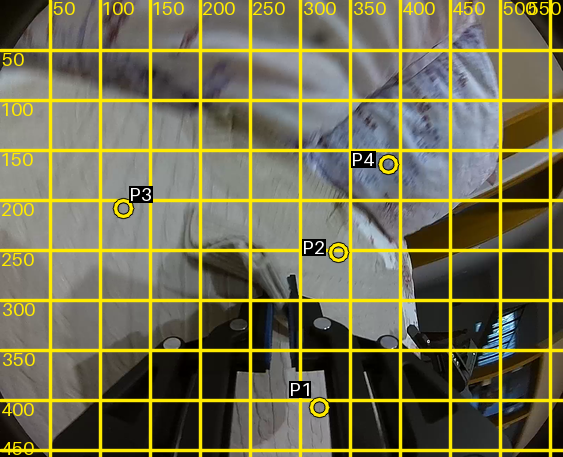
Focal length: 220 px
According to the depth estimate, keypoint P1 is 14 centimeters from the camera.
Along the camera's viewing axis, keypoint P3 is 9 centimeters out.
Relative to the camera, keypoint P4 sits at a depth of 27 centimeters.
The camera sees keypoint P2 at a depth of 24 centimeters.
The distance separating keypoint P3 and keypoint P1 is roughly 21 centimeters.
